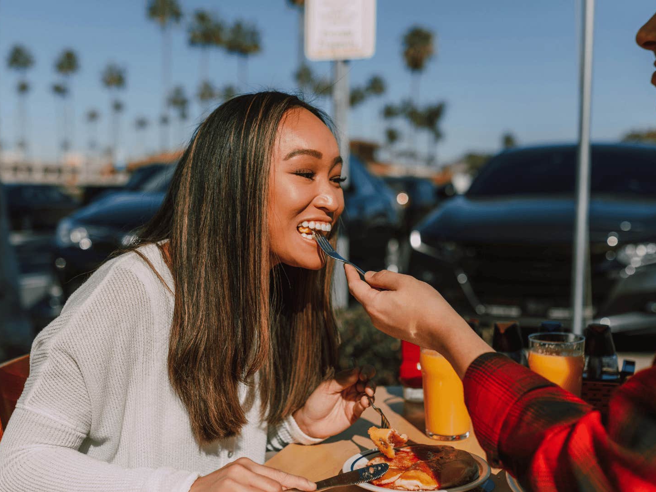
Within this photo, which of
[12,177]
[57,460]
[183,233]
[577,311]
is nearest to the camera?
[57,460]

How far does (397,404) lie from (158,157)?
106 ft

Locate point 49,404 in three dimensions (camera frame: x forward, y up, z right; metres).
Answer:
(1.38, -0.33, -0.59)

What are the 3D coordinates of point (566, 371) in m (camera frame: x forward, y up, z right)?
(1.72, -0.32, 0.61)

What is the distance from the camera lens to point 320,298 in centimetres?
205

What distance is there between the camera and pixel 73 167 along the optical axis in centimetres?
7899

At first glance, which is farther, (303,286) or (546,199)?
(546,199)

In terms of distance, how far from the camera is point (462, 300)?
4.59 m

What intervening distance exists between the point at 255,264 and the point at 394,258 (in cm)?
739

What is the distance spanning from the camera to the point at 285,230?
1791 mm

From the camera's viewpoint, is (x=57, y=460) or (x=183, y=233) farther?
(x=183, y=233)

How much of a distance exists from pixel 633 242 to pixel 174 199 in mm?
3536

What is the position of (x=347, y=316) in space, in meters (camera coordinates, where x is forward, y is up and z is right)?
(3.96, -0.42, 0.12)

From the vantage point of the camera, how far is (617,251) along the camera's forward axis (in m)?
4.36

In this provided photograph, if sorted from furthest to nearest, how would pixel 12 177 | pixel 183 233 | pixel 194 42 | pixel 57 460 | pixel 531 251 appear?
pixel 194 42 > pixel 12 177 > pixel 531 251 > pixel 183 233 > pixel 57 460

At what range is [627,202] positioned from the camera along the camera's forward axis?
5.05 m

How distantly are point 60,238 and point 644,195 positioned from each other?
4.98 metres

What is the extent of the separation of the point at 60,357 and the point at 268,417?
2.26 ft

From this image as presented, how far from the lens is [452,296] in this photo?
4609mm

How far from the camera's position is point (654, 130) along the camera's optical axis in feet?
162

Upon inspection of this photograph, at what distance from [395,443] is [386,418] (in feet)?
1.00

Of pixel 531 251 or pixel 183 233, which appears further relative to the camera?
pixel 531 251

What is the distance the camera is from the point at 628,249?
4.36 metres
